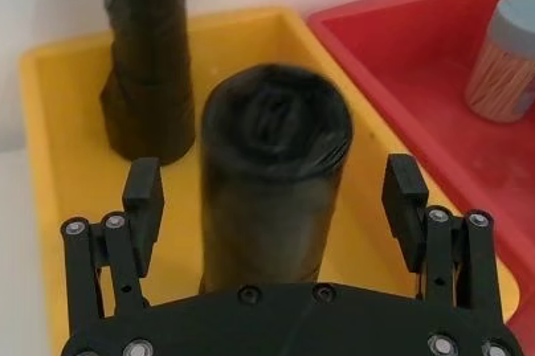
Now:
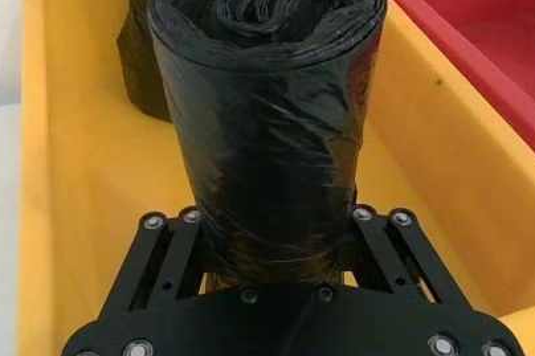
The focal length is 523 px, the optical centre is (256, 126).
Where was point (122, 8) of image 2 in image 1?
[104, 69]
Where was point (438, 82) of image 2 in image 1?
[371, 135]
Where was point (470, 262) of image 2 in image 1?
[399, 279]
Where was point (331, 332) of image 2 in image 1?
on the gripper
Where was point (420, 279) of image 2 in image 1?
on the gripper
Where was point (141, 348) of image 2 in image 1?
on the gripper
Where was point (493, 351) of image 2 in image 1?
on the gripper
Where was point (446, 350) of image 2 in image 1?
on the gripper
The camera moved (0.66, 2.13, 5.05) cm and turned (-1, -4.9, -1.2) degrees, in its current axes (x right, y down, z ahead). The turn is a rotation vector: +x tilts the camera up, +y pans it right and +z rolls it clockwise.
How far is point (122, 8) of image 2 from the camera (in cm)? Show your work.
In image 1: (104, 69)
Lens distortion: small
Corrected for the turn = (104, 69) rotated by (1, 4.9, 1.2) degrees = (152, 58)
Shift in y = 58 - 8 = 50 px
Pixels from centre = 58 - 126 = -68 px
Depth = (focal length * move down - pixels from centre * move ahead) / shift = (523 * 2.13 - (-68) * 5.05) / 50 = (1113.99 - (-343.4)) / 50 = 1457.39 / 50 = 29.1 cm
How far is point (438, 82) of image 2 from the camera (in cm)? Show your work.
In image 1: (371, 135)
Lens distortion: small
Corrected for the turn = (371, 135) rotated by (1, 4.9, 1.2) degrees = (419, 129)
Shift in y = 129 - 82 = 47 px
Pixels from centre = 129 - 126 = 3 px
Depth = (focal length * move down - pixels from centre * move ahead) / shift = (523 * 2.13 - 3 * 5.05) / 47 = (1113.99 - 15.15) / 47 = 1098.84 / 47 = 23.4 cm
